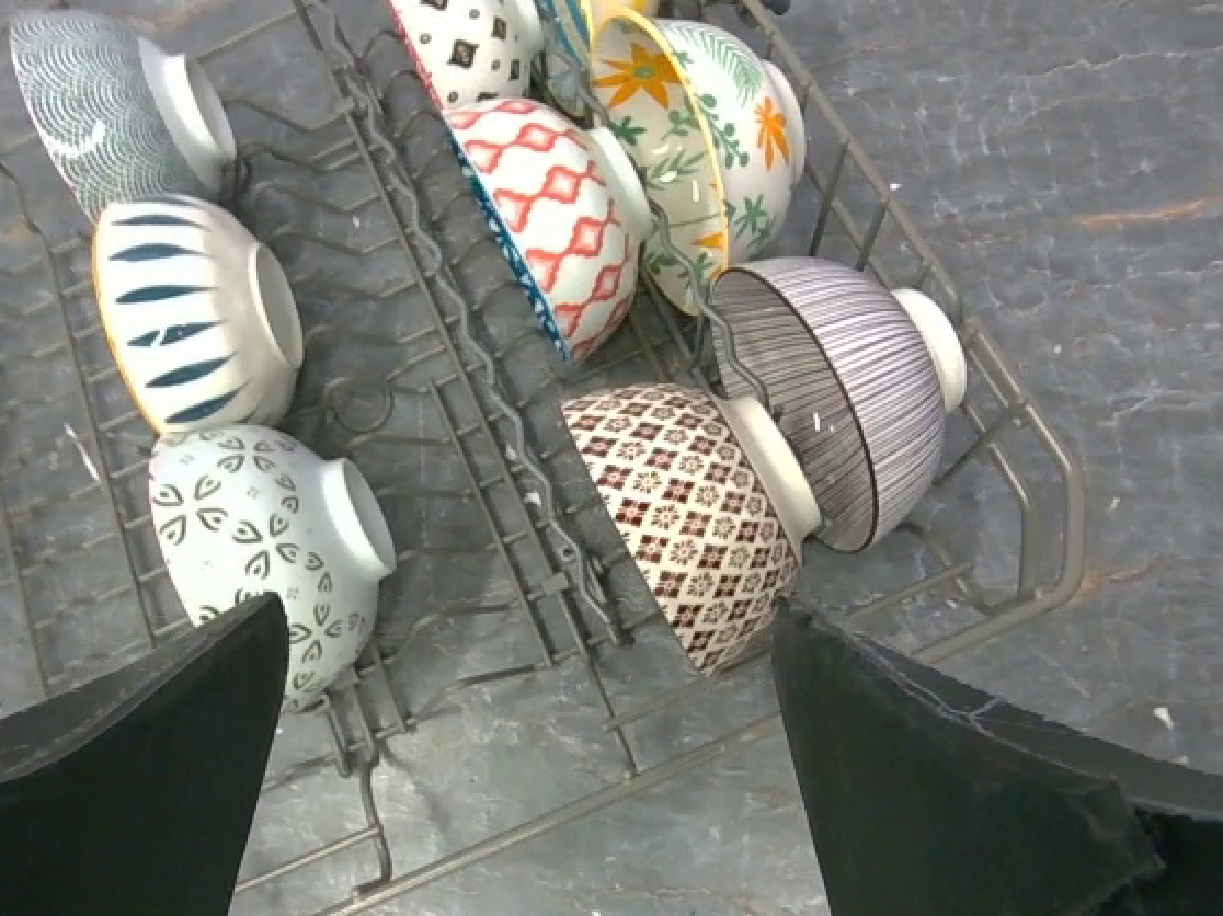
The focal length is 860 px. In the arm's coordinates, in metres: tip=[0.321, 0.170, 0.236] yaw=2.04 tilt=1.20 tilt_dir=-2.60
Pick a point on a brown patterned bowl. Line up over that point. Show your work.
Brown patterned bowl: at (715, 520)
Spot straight below the gripper: (613, 720)
Error right in the picture ≈ 0.039 m
Error up in the picture ≈ 0.053 m
Picture right, in the arm's axes = (cos(yaw), sin(yaw)) = (cos(2.04), sin(2.04)) = (-0.452, 0.892)
Picture up, in the arm's axes = (-sin(yaw), cos(yaw)) = (-0.892, -0.452)
Move = error right × picture right + error up × picture up = 0.039 × (-0.452, 0.892) + 0.053 × (-0.892, -0.452) = (-0.065, 0.011) m
New position = tip + move = (0.321, 0.170) + (-0.065, 0.011) = (0.256, 0.181) m
Length of the move = √((-0.065)² + 0.011²) = 0.066 m
Lined up to begin with (within 0.02 m)? 0.066 ≥ 0.02, so no
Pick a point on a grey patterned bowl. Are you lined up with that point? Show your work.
Grey patterned bowl: at (860, 362)
Spot straight below the gripper: (613, 720)
Error right in the picture ≈ 0.084 m
Error up in the picture ≈ 0.097 m
Picture right, in the arm's axes = (cos(yaw), sin(yaw)) = (cos(2.04), sin(2.04)) = (-0.452, 0.892)
Picture up, in the arm's axes = (-sin(yaw), cos(yaw)) = (-0.892, -0.452)
Move = error right × picture right + error up × picture up = 0.084 × (-0.452, 0.892) + 0.097 × (-0.892, -0.452) = (-0.124, 0.031) m
New position = tip + move = (0.321, 0.170) + (-0.124, 0.031) = (0.197, 0.201) m
Length of the move = √((-0.124)² + 0.031²) = 0.128 m
Lined up (within 0.02 m)? 0.128 ≥ 0.02, so no
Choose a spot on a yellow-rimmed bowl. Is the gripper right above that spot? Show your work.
Yellow-rimmed bowl: at (704, 115)
Spot straight below the gripper: (613, 720)
Error right in the picture ≈ 0.044 m
Error up in the picture ≈ 0.192 m
Picture right, in the arm's axes = (cos(yaw), sin(yaw)) = (cos(2.04), sin(2.04)) = (-0.452, 0.892)
Picture up, in the arm's axes = (-sin(yaw), cos(yaw)) = (-0.892, -0.452)
Move = error right × picture right + error up × picture up = 0.044 × (-0.452, 0.892) + 0.192 × (-0.892, -0.452) = (-0.191, -0.048) m
New position = tip + move = (0.321, 0.170) + (-0.191, -0.048) = (0.130, 0.122) m
Length of the move = √((-0.191)² + (-0.048)²) = 0.197 m
Lined up (within 0.02 m)? 0.197 ≥ 0.02, so no
